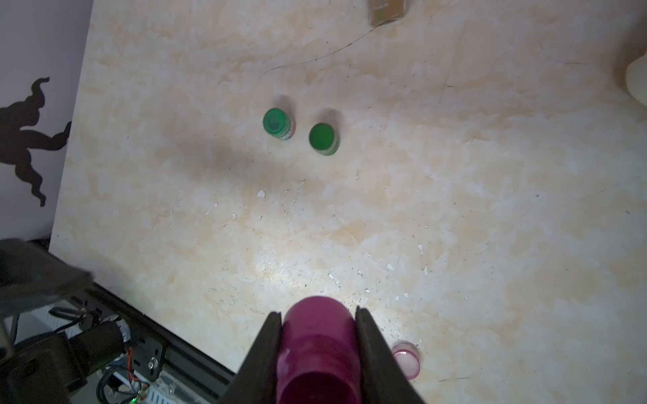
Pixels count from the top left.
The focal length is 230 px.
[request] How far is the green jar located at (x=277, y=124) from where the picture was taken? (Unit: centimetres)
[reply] About 29.0 centimeters.
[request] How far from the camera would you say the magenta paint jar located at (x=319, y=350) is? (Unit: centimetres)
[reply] About 7.2 centimeters.
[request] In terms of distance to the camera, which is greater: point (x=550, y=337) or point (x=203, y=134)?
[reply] Point (x=203, y=134).
